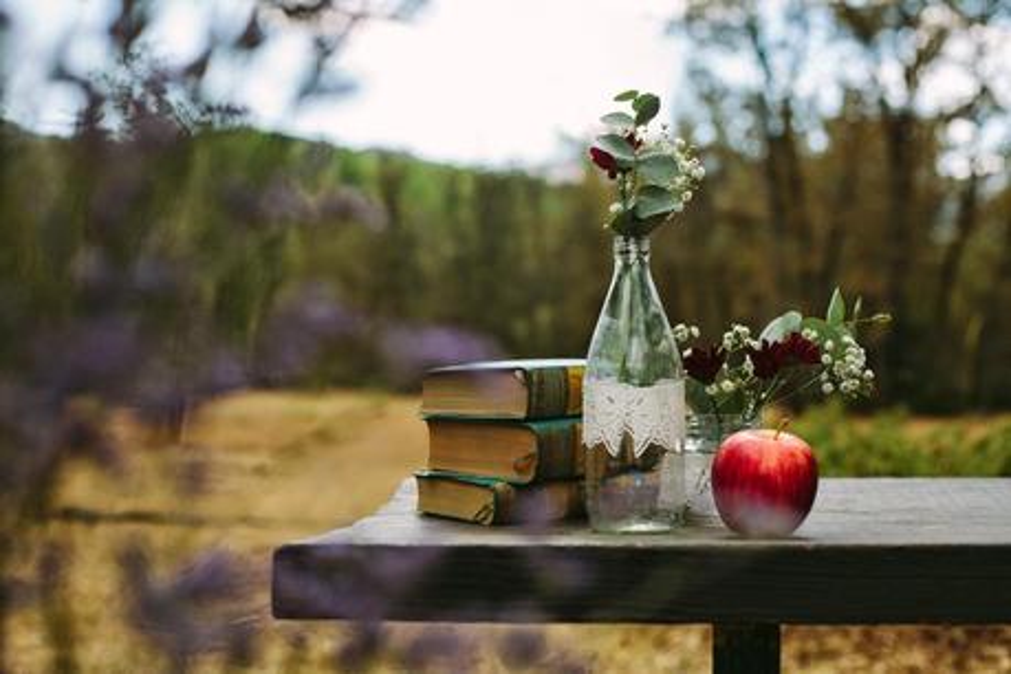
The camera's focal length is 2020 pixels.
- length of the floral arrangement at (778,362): 0.16m
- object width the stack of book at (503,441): 0.15m
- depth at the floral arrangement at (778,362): 1.54m
